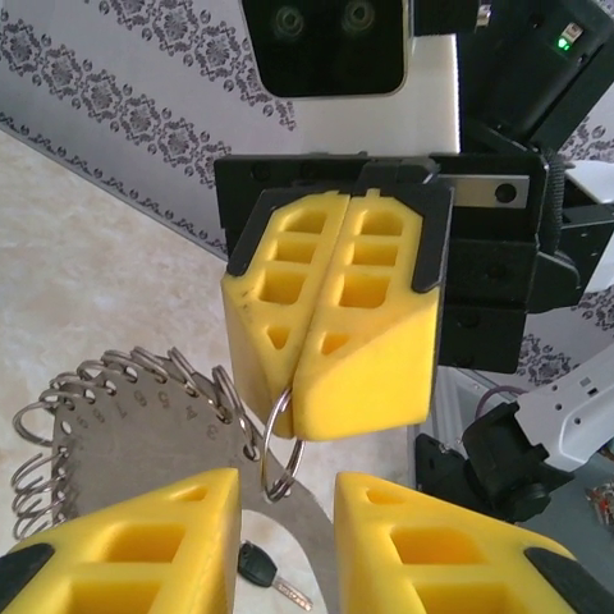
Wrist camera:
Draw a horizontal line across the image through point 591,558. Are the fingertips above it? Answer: Yes.
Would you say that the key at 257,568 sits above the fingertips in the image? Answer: No.
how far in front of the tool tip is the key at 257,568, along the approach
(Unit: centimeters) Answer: Still 19.0 centimeters.
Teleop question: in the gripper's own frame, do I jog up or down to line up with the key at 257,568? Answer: Move down.
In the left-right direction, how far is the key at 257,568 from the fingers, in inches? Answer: Estimate: 0.9 inches left.
